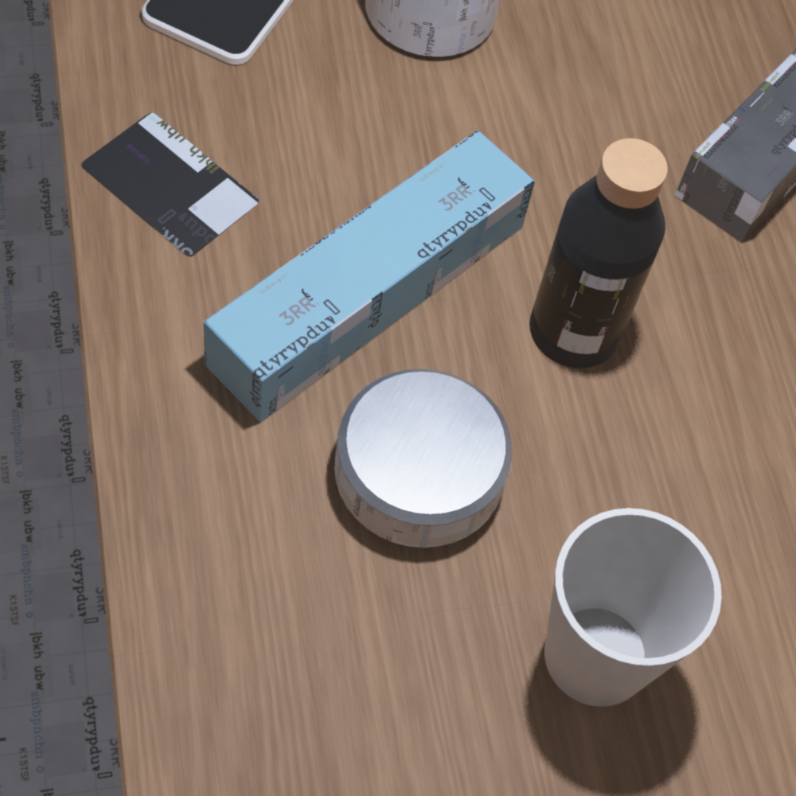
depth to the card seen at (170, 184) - 34 inches
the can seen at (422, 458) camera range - 30 inches
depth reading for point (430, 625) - 29 inches
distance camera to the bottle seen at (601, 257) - 29 inches
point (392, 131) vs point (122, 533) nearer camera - point (122, 533)
